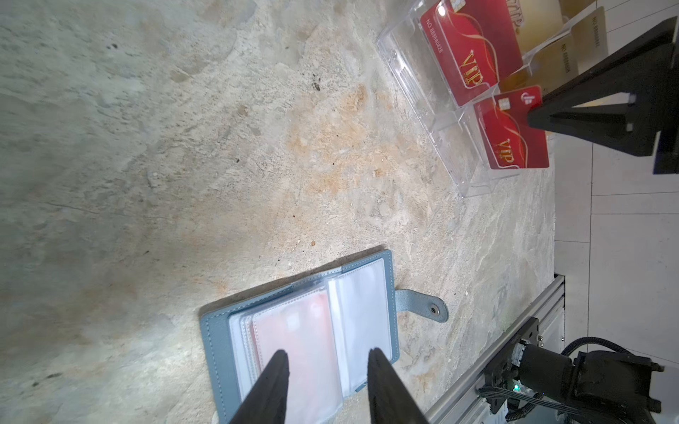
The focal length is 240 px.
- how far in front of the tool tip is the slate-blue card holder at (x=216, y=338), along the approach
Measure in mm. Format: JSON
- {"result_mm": 35}
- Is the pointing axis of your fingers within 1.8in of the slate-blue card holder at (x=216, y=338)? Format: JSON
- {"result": false}
